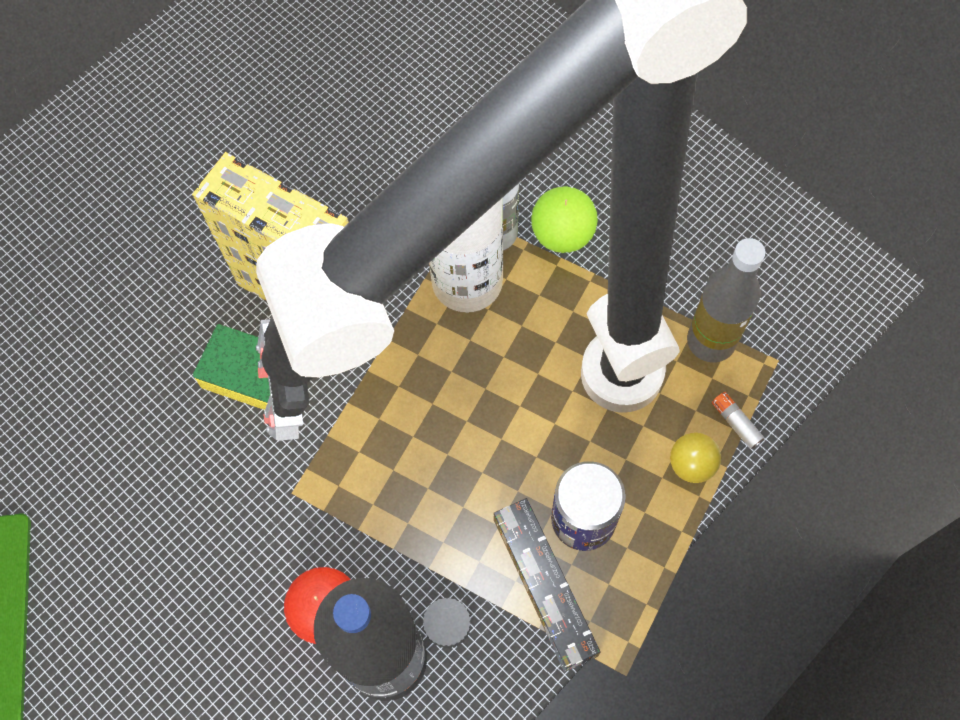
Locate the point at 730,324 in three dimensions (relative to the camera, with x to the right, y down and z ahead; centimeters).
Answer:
(27.6, -3.9, 125.5)

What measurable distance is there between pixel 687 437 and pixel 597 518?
16.6 cm

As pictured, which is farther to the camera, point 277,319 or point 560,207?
point 560,207

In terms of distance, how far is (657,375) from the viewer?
1.32 metres

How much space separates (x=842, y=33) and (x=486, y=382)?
1562 millimetres

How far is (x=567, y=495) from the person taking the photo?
1.19 m

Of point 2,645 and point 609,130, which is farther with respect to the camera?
point 609,130

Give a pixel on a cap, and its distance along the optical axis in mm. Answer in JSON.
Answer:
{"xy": [447, 623], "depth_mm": 1232}

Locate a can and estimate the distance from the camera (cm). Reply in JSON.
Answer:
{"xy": [587, 505], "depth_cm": 118.7}

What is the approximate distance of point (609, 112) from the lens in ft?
4.91

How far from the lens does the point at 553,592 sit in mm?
1226

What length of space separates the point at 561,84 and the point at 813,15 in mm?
2021

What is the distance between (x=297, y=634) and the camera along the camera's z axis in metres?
1.21

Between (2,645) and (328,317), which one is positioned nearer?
(328,317)

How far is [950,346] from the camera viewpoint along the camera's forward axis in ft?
7.25

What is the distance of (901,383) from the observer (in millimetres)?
2185

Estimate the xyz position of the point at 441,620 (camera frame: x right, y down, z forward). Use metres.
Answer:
(-0.042, 0.282, 1.233)

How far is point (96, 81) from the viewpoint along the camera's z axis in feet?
5.02

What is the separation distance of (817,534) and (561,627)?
1.02m
